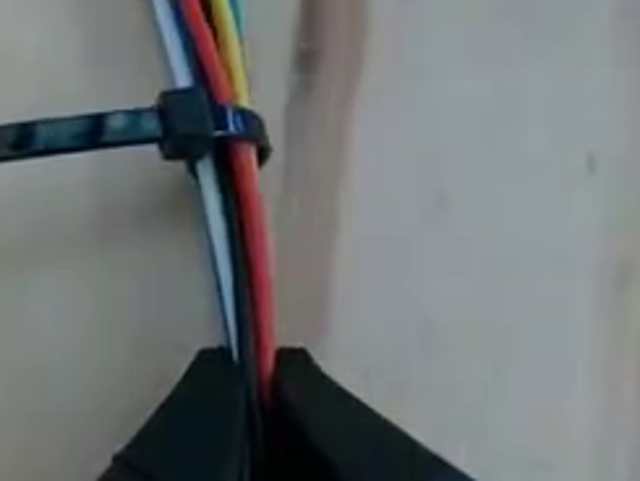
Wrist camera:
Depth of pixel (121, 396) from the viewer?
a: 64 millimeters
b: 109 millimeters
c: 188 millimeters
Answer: b
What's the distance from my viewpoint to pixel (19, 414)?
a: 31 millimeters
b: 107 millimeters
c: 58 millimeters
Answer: b
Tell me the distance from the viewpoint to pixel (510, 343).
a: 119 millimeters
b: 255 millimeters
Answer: a
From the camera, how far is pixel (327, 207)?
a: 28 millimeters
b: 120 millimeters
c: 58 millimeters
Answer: b
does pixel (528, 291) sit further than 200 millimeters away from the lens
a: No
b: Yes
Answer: a
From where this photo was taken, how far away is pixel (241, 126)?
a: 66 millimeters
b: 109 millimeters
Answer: b
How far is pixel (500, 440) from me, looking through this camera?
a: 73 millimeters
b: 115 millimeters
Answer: b
